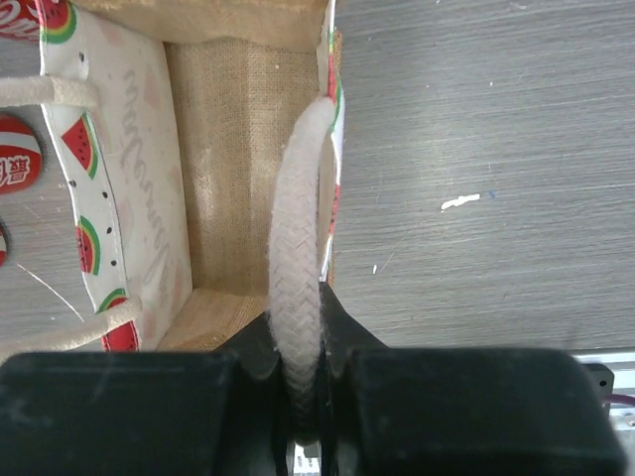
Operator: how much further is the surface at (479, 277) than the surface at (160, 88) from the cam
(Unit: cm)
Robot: 7.6 centimeters
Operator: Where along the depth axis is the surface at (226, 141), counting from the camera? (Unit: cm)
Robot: 29.9 centimeters
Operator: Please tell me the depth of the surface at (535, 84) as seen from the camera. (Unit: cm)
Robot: 29.2 centimeters
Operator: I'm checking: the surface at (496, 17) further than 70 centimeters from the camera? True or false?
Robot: false
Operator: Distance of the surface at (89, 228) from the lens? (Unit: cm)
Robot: 19.2 centimeters
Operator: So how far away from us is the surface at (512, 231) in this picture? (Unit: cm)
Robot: 32.8 centimeters
